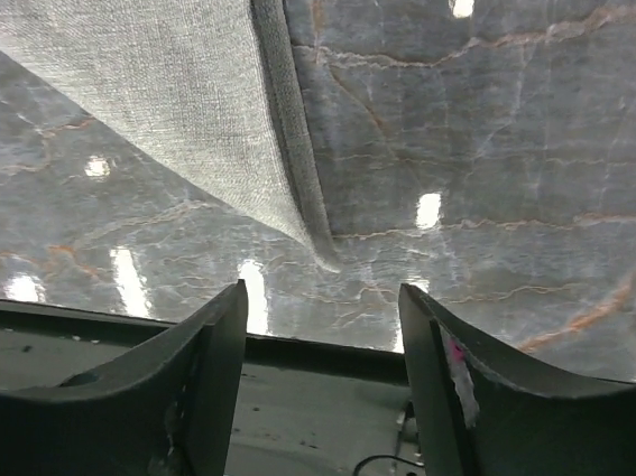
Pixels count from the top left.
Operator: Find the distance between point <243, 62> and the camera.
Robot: 6.0 inches
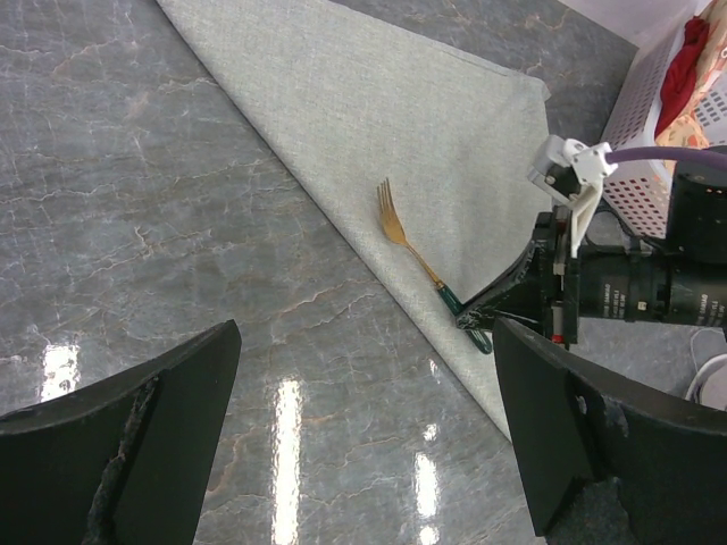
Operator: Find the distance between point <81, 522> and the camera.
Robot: 2.8 inches
